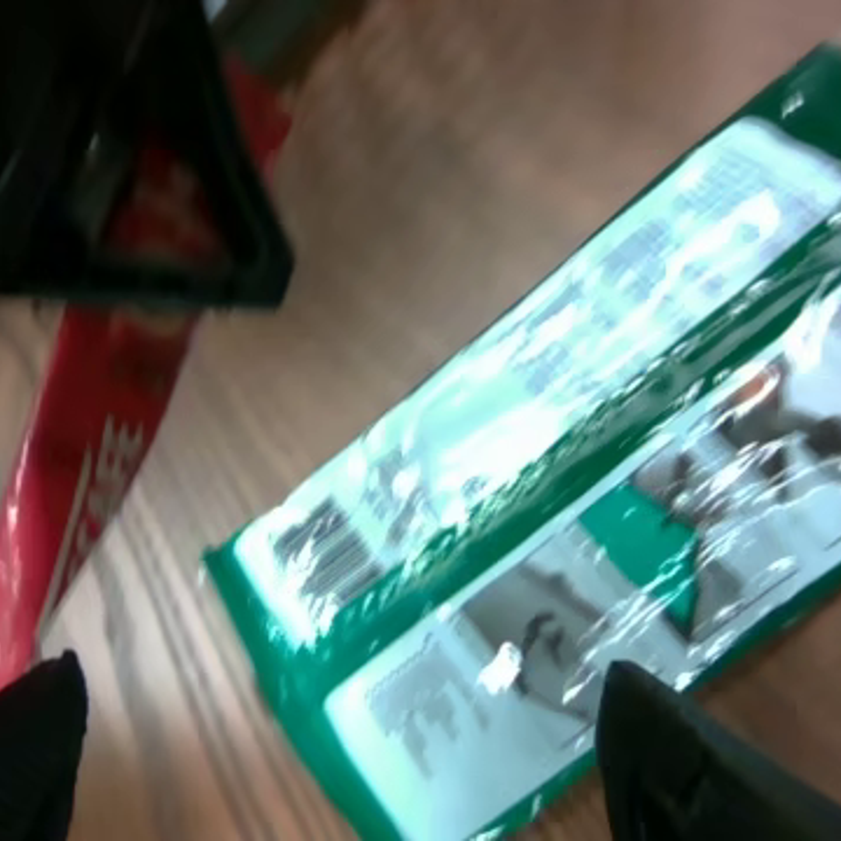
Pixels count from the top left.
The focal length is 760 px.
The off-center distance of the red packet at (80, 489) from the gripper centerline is 4.3 cm to the left.
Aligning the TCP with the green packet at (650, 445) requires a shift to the right.
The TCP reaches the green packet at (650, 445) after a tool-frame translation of 9.5 cm to the right, 3.3 cm down and 13.8 cm forward.
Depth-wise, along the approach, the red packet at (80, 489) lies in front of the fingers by 3.6 cm.
